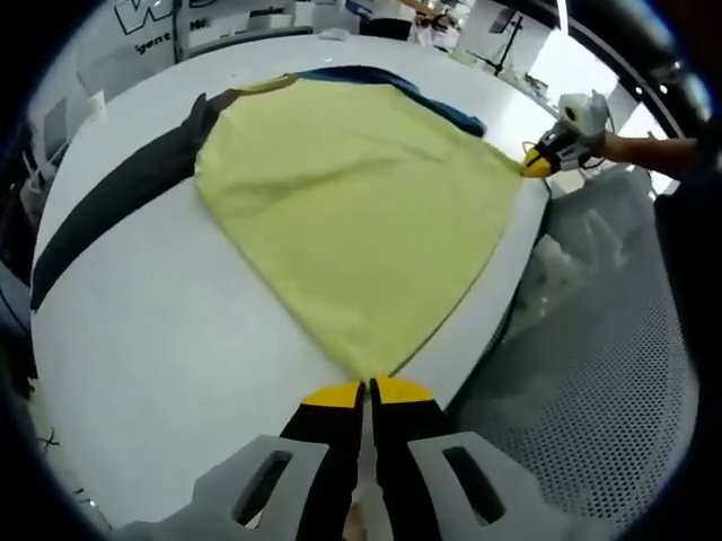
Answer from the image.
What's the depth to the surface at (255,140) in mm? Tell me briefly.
Somewhere near 202 mm.

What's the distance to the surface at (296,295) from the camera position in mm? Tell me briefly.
143 mm.

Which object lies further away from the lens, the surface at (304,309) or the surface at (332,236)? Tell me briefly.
That's the surface at (332,236).

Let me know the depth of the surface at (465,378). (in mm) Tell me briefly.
141 mm or so.

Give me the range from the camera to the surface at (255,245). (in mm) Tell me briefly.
The surface at (255,245) sits about 152 mm away.

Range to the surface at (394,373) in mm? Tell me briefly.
About 134 mm from the camera.

